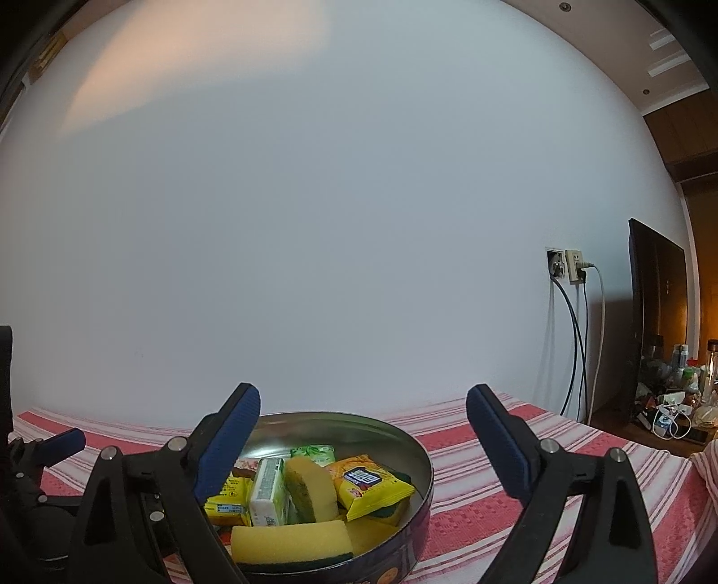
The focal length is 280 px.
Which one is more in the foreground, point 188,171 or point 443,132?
point 188,171

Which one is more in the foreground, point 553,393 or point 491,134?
point 491,134

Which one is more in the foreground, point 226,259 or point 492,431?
point 492,431

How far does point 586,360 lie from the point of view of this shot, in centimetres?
56.3 cm

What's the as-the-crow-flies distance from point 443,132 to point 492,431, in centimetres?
54.8 cm

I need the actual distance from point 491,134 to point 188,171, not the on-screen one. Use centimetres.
61.4 cm

